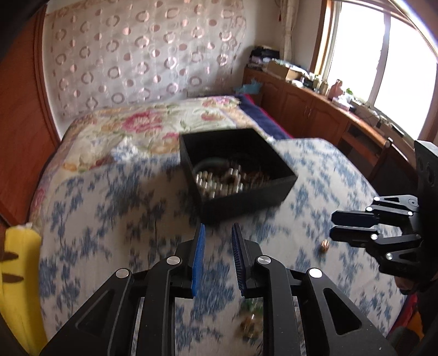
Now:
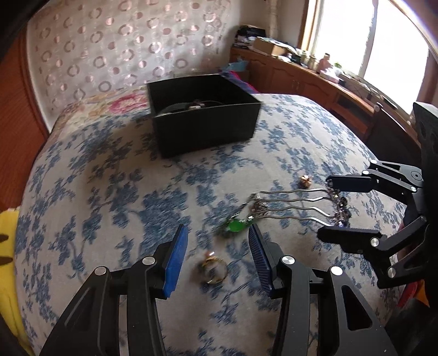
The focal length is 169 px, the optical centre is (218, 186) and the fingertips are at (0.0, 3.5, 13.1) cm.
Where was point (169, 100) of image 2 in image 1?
[202, 152]
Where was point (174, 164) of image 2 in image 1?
[214, 232]
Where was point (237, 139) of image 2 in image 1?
[270, 204]
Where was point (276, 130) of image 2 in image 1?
[302, 191]
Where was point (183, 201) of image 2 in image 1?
[226, 272]
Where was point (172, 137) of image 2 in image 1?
[217, 212]
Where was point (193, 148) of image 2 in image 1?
[232, 215]
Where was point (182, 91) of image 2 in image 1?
[213, 144]
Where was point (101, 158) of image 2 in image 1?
[135, 214]
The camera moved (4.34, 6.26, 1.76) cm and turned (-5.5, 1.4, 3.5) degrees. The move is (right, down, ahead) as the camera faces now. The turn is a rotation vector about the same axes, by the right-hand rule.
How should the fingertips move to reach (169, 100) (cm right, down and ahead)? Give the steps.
Same point in image 1: (202, 152)
Lens distortion: too large to triangulate
Depth ~ 23.9 cm
Right of the camera ~ -8.0 cm
Down from the camera ~ -13.9 cm
From the fingertips = (right, down, depth) - fingertips = (-8.0, -13.9, 23.9) - (0.0, 3.5, 13.1) = (-8.0, -17.4, 10.8) cm
Would the fingertips close on that exact spot? no
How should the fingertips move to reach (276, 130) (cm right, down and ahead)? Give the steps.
Same point in image 1: (302, 191)
Lens distortion: too large to triangulate
Depth ~ 24.8 cm
Right of the camera ~ 9.2 cm
Down from the camera ~ -8.9 cm
From the fingertips = (right, down, depth) - fingertips = (9.2, -8.9, 24.8) - (0.0, 3.5, 13.1) = (9.2, -12.4, 11.7) cm
Would the fingertips close on that exact spot? no
